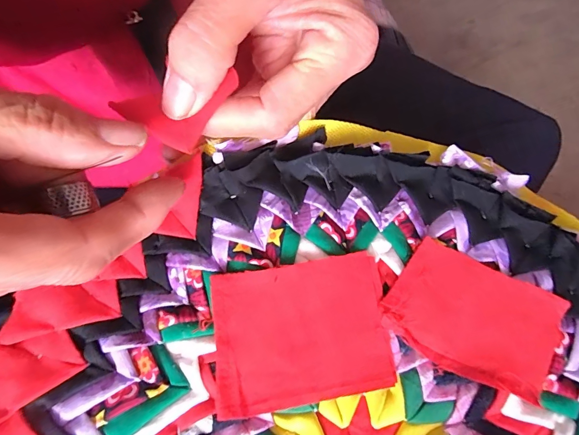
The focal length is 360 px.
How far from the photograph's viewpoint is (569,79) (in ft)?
3.464

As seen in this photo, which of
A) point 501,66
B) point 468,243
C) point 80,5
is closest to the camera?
point 468,243

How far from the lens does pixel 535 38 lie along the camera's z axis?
1444mm

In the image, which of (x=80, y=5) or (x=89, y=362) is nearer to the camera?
(x=89, y=362)

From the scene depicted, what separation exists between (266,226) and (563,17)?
6.264 ft

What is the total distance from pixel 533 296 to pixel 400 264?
57 millimetres

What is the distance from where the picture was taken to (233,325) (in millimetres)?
153

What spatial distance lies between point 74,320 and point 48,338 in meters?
0.012

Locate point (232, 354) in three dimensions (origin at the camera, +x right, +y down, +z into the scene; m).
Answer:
(-0.022, 0.055, 0.149)

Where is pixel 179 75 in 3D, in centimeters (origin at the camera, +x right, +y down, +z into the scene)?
(-4.2, -5.4, 13.9)

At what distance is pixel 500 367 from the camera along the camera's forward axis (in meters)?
0.149

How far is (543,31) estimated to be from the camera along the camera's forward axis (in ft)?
4.764

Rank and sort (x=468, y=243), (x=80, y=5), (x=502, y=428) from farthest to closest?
1. (x=80, y=5)
2. (x=468, y=243)
3. (x=502, y=428)

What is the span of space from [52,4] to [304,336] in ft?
0.692

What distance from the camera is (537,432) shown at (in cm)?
14.2

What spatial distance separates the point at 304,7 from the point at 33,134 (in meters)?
0.105

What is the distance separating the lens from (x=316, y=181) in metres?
0.175

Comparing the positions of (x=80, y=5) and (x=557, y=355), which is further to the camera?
(x=80, y=5)

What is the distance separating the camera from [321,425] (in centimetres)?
14.9

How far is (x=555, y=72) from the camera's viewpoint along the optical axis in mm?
1091

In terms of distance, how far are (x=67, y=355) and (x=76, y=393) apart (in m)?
0.015

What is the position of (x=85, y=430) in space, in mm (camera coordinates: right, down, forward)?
(-77, 80, 143)
